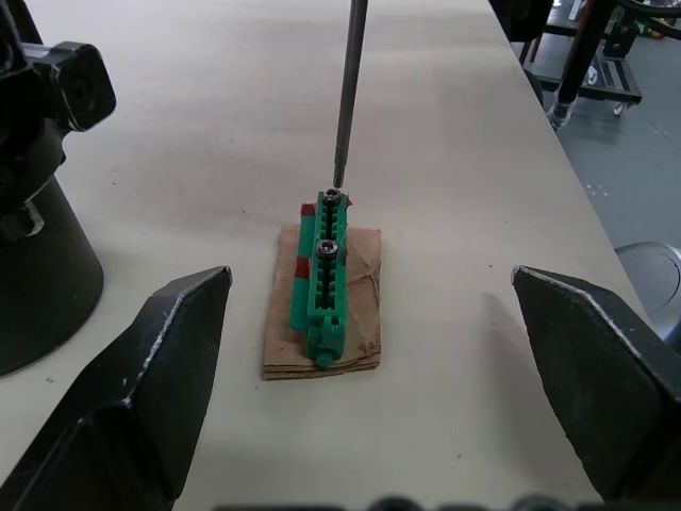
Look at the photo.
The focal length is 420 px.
Question: Is it the case that pixel (248, 325) is closer to the camera than pixel (630, 484)? Yes or no?
Answer: no

Question: I'd like to know the distance between pixel (470, 342) and pixel (278, 117).
Answer: It comes to 13.0 centimeters.

Question: How far does pixel (511, 407) lie from the point of view of this shot?
Answer: Depth: 9.2 centimeters.

Question: How far away does pixel (409, 476) sit from the point where this was shot?
Answer: Around 8.2 centimeters.

Question: Say which is nearer to the lens: pixel (260, 248) or pixel (278, 117).
Answer: Pixel (260, 248) is closest.

Question: I want to know how far pixel (470, 342) is from the camera.
Answer: 10.4 centimeters from the camera.

